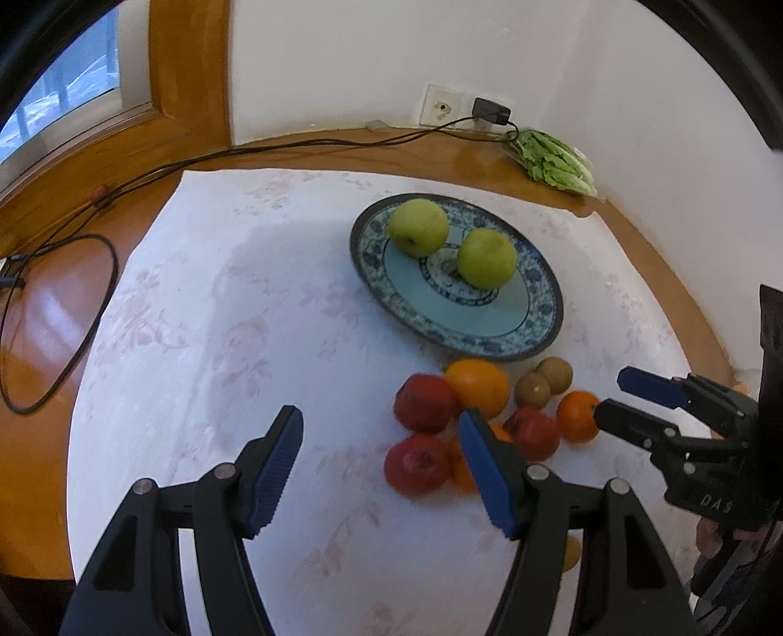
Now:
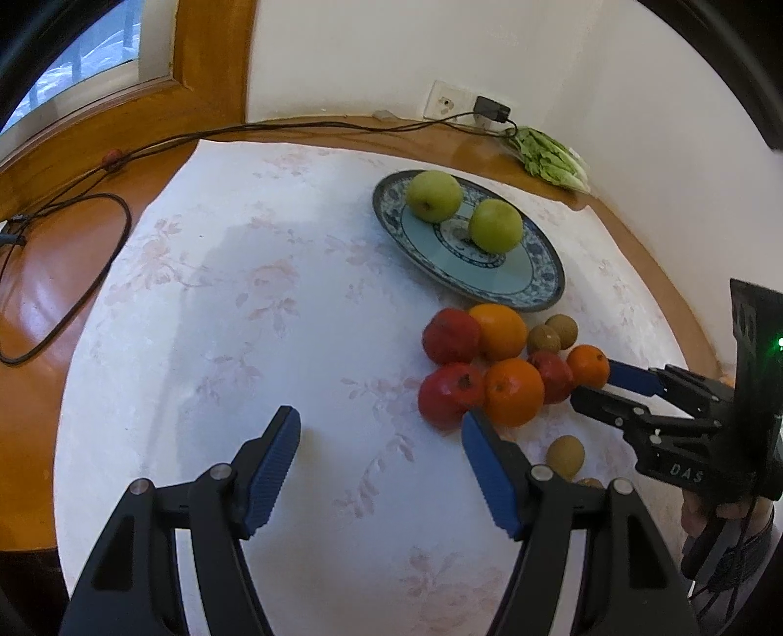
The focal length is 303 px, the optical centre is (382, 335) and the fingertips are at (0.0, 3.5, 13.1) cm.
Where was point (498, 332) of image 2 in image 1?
[476, 394]
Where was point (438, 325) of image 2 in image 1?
[408, 392]
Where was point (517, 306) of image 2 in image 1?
[503, 355]
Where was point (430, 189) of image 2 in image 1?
[411, 225]
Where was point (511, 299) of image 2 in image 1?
[500, 343]
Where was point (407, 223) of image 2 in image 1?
[390, 260]
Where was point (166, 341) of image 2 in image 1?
[149, 406]
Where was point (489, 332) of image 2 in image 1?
[466, 395]
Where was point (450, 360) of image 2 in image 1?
[420, 429]
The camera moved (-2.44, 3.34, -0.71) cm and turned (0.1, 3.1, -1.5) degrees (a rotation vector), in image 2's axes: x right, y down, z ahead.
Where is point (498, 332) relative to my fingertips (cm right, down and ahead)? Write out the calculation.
In image 1: (476, 394)
Lens distortion: small
With the camera's turn undone = (476, 394) rotated by (-0.1, -3.1, 1.5) degrees = (457, 396)
Shift in y = 396 - 332 = 64 px
Pixels from centre = 396 - 335 = 61 px
Depth = (focal length * move down - pixels from centre * move ahead) / shift = (303 * 3.34 - 61 * (-0.71)) / 64 = (1012.02 - (-43.31)) / 64 = 1055.33 / 64 = 16.5 cm
Right of the camera ≈ 6.6 cm
Down from the camera ≈ -0.2 cm
Offset = (right, down, depth) - fingertips = (6.6, -0.2, 16.5) - (0.0, 3.5, 13.1) = (6.6, -3.7, 3.4) cm
Between the fingers? no
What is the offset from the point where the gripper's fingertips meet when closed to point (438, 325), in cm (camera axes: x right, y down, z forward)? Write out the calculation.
In image 1: (408, 392)
Lens distortion: small
With the camera's turn undone = (408, 392) rotated by (-0.1, -3.1, 1.5) degrees = (390, 393)
Shift in y = 393 - 325 = 68 px
Pixels from centre = 393 - 335 = 58 px
Depth = (focal length * move down - pixels from centre * move ahead) / shift = (303 * 3.34 - 58 * (-0.71)) / 68 = (1012.02 - (-41.18)) / 68 = 1053.2 / 68 = 15.5 cm
Right of the camera = (x - centre x) * depth / focal length = (438 - 382) * 15.5 / 303 = 2.9 cm
Down from the camera = (y - centre y) * depth / focal length = (325 - 335) * 15.5 / 303 = -0.5 cm
Offset = (right, down, depth) - fingertips = (2.9, -0.5, 15.5) - (0.0, 3.5, 13.1) = (2.9, -4.0, 2.4) cm
Between the fingers? no
